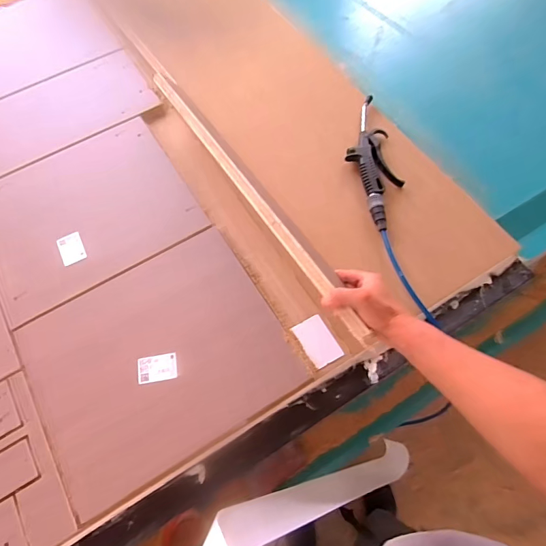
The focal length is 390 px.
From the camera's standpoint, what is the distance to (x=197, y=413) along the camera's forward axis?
0.664 meters

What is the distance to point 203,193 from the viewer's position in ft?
2.480

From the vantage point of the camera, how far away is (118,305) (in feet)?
2.257

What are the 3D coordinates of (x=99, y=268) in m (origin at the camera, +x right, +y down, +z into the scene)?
(-0.319, -0.007, 0.700)

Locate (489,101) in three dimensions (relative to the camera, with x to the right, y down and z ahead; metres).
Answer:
(0.633, -0.501, 1.184)

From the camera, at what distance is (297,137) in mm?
846

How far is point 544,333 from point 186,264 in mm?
1662

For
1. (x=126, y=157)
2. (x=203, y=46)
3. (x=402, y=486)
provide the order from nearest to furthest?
(x=126, y=157) < (x=203, y=46) < (x=402, y=486)

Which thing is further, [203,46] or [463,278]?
[203,46]

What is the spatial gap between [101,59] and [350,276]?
2.733 feet

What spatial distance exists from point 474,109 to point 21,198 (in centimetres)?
125.1

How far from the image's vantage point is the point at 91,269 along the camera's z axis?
2.288ft

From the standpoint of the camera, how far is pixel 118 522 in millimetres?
535

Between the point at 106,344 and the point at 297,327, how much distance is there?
334 mm

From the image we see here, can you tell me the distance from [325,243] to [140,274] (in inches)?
13.80

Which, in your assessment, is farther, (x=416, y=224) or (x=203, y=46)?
(x=203, y=46)

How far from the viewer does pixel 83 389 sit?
0.623 metres

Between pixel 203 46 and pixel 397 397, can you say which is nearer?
pixel 397 397

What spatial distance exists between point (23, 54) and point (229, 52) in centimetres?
55.9

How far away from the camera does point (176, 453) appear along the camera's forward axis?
0.628 metres

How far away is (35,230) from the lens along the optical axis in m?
0.716

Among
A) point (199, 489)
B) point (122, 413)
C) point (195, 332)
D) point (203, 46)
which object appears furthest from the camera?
point (203, 46)

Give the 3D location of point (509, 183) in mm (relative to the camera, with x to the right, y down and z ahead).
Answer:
(689, -259, 1167)
